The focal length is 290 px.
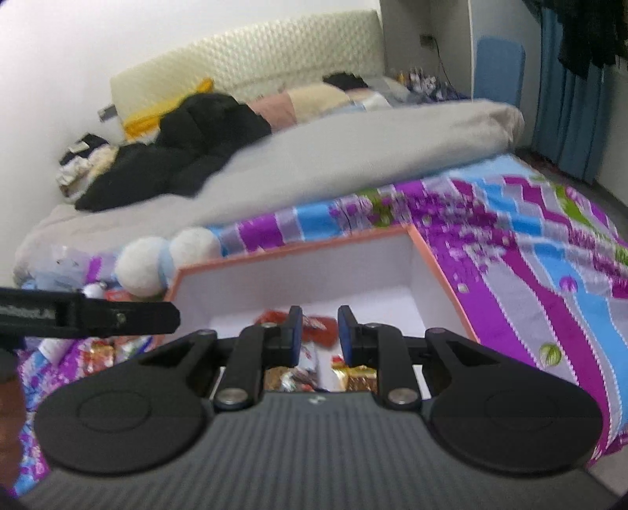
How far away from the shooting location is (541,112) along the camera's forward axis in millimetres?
1586

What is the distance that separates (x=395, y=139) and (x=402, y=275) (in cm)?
44.3

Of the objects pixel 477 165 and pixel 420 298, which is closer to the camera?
pixel 420 298

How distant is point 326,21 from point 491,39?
3.313 feet

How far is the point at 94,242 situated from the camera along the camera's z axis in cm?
60.2

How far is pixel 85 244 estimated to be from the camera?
602mm

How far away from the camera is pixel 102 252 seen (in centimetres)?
57.1

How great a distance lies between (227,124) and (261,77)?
1.025 m

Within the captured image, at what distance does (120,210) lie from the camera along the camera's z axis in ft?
2.261

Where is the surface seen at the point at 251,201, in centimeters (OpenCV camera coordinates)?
(-14.1, -9.0, 60.3)

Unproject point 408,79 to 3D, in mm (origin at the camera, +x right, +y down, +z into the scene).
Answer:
(620, -1131, 1712)

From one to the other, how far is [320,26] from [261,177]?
4.703 feet

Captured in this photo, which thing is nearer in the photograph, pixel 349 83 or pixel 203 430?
pixel 203 430

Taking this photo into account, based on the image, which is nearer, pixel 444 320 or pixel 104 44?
pixel 444 320

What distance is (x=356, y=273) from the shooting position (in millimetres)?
421

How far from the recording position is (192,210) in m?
0.639

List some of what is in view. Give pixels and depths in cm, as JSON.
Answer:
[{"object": "red packet", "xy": [322, 329], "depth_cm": 37.4}]

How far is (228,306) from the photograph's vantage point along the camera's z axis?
1.450 ft
